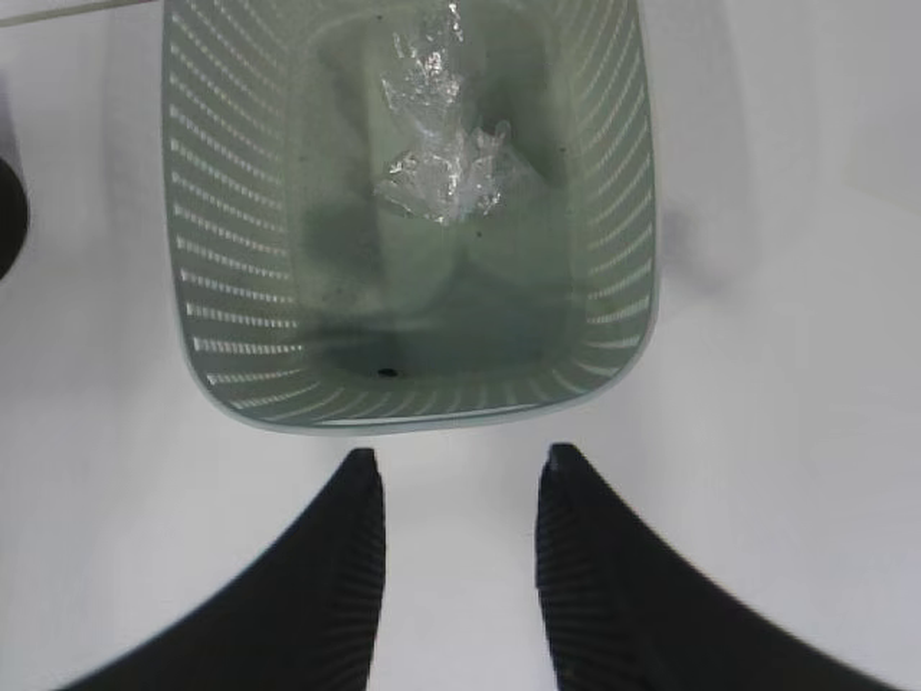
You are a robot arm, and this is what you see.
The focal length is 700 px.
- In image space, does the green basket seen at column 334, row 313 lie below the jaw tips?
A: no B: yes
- A
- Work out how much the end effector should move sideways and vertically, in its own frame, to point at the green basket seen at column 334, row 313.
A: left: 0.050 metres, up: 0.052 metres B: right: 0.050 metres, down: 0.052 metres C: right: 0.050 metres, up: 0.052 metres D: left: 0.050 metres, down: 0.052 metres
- D
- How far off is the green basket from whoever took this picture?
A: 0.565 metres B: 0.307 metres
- B
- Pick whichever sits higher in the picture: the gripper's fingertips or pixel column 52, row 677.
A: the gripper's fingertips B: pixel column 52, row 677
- A
